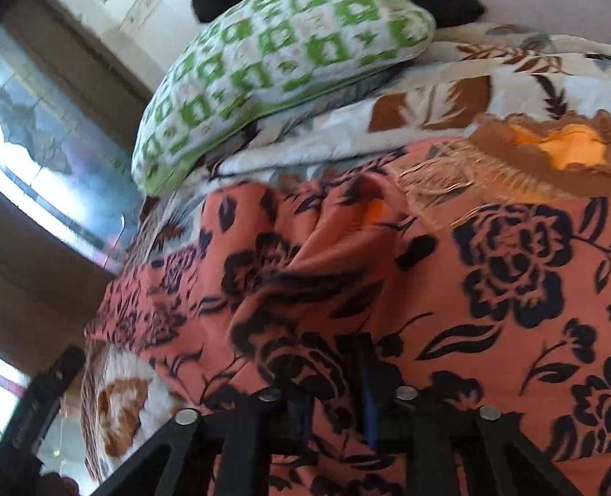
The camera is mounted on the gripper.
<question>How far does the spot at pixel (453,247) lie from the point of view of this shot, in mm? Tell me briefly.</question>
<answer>Around 116 mm.</answer>
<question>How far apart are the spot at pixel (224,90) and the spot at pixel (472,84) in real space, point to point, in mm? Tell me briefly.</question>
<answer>They're about 286 mm apart.</answer>
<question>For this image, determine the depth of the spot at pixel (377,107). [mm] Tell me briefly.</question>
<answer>Close to 247 mm.</answer>
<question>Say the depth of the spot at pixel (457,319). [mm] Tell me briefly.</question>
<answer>Around 100 mm.</answer>
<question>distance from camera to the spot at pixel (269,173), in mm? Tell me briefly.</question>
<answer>Its depth is about 298 mm.</answer>
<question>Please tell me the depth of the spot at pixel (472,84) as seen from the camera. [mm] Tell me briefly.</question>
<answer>197 mm, roughly.</answer>
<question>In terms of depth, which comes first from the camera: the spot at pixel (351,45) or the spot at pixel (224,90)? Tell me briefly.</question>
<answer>That's the spot at pixel (351,45).</answer>
